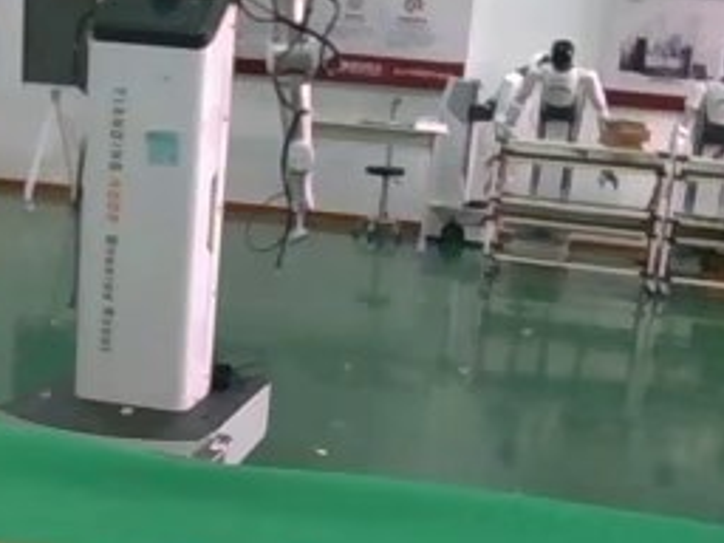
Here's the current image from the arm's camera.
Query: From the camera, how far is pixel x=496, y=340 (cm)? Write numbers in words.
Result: four hundred seventy-seven centimetres
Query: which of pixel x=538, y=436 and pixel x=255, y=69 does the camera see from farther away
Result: pixel x=255, y=69
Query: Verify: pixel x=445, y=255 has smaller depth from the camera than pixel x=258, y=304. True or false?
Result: false
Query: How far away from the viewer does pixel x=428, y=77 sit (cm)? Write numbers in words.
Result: six hundred eighty-six centimetres
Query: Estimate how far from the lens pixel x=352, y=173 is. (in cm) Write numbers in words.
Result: six hundred ninety-four centimetres
